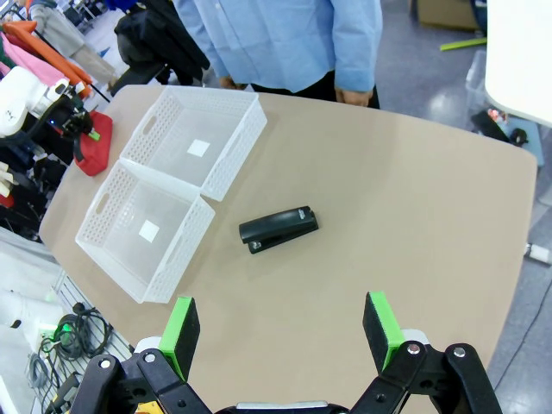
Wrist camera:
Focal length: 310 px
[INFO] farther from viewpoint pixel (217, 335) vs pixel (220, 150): pixel (220, 150)
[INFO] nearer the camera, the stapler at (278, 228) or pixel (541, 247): stapler at (278, 228)
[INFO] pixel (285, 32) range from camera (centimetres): 53.4
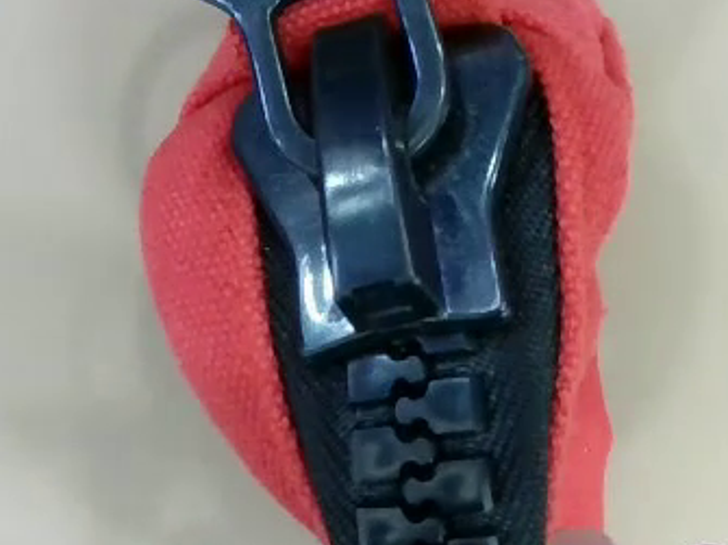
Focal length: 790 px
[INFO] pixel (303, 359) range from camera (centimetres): 7.7
